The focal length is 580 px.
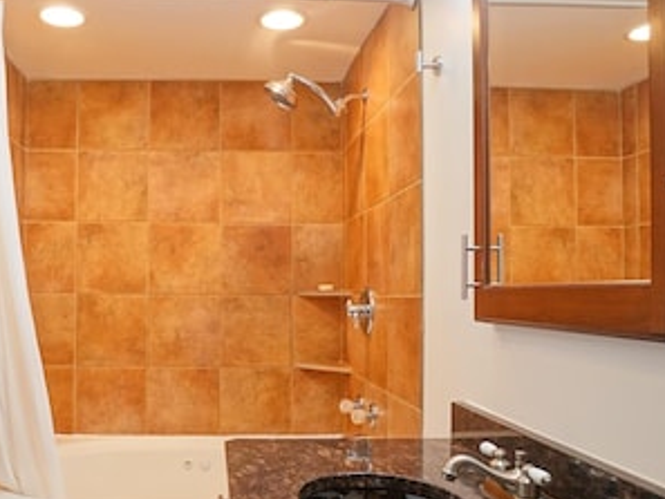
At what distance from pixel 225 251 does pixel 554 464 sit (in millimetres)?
1949

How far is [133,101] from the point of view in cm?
269

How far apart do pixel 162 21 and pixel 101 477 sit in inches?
75.3

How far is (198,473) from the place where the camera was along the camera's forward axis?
248 centimetres

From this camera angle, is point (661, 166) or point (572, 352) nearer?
point (661, 166)

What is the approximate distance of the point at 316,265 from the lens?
9.26ft

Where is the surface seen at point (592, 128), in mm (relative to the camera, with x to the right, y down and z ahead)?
(408, -191, 1061)

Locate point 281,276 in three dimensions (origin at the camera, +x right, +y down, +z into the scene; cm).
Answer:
(-27, 14, 279)

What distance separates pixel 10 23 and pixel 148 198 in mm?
924

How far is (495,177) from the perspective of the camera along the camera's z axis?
4.37 feet

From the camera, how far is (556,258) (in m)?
1.15

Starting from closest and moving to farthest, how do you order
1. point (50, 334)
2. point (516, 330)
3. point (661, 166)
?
point (661, 166) → point (516, 330) → point (50, 334)

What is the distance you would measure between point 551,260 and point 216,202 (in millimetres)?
1875

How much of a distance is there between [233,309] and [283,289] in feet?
0.84

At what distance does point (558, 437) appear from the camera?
1.09m

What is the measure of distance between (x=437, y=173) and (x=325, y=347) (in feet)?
4.45

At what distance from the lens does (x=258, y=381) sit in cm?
272

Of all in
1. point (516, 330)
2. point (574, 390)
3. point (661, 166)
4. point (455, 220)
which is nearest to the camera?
point (661, 166)

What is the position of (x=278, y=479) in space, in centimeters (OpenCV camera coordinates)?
(-11, 43, 105)

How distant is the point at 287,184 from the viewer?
282cm

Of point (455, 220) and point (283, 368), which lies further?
point (283, 368)

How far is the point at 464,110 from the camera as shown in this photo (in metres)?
1.50

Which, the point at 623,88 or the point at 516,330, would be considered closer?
the point at 623,88
